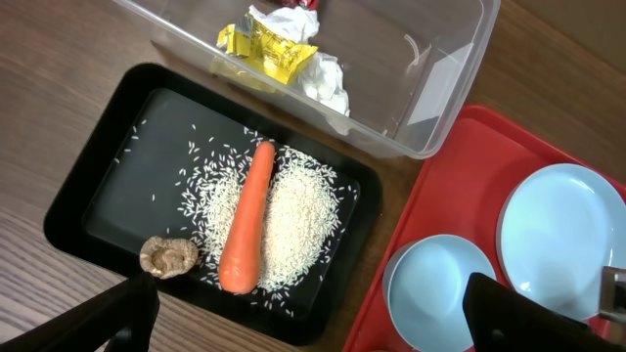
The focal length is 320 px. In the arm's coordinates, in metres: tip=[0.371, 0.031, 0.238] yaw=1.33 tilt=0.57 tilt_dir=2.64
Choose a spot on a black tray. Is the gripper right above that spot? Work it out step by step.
Black tray: pixel (97, 166)
Spot straight below the gripper: (275, 230)
Error right in the picture ≈ -0.170 m
Error up in the picture ≈ 0.061 m
Picture right, in the arm's axes = (cos(yaw), sin(yaw)) = (cos(1.33), sin(1.33)) = (0.238, 0.971)
Picture up, in the arm's axes = (-sin(yaw), cos(yaw)) = (-0.971, 0.238)
Move = error right × picture right + error up × picture up = -0.170 × (0.238, 0.971) + 0.061 × (-0.971, 0.238) = (-0.100, -0.151) m
New position = tip + move = (0.371, 0.031) + (-0.100, -0.151) = (0.271, -0.120) m
Length of the move = √((-0.100)² + (-0.151)²) = 0.181 m
Lined up (within 0.02 m)? 0.181 ≥ 0.02, so no
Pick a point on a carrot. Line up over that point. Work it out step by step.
Carrot: pixel (245, 230)
Spot straight below the gripper: (275, 230)
Error right in the picture ≈ -0.029 m
Error up in the picture ≈ 0.001 m
Picture right, in the arm's axes = (cos(yaw), sin(yaw)) = (cos(1.33), sin(1.33)) = (0.238, 0.971)
Picture up, in the arm's axes = (-sin(yaw), cos(yaw)) = (-0.971, 0.238)
Move = error right × picture right + error up × picture up = -0.029 × (0.238, 0.971) + 0.001 × (-0.971, 0.238) = (-0.008, -0.028) m
New position = tip + move = (0.371, 0.031) + (-0.008, -0.028) = (0.363, 0.003) m
Length of the move = √((-0.008)² + (-0.028)²) = 0.029 m
Lined up before the move (within 0.02 m)? 0.029 ≥ 0.02, so no
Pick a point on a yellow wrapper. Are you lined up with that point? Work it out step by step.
Yellow wrapper: pixel (264, 44)
Spot straight below the gripper: (275, 230)
Error right in the picture ≈ -0.015 m
Error up in the picture ≈ 0.173 m
Picture right, in the arm's axes = (cos(yaw), sin(yaw)) = (cos(1.33), sin(1.33)) = (0.238, 0.971)
Picture up, in the arm's axes = (-sin(yaw), cos(yaw)) = (-0.971, 0.238)
Move = error right × picture right + error up × picture up = -0.015 × (0.238, 0.971) + 0.173 × (-0.971, 0.238) = (-0.172, 0.027) m
New position = tip + move = (0.371, 0.031) + (-0.172, 0.027) = (0.199, 0.058) m
Length of the move = √((-0.172)² + 0.027²) = 0.174 m
Lined up (within 0.02 m)? 0.174 ≥ 0.02, so no
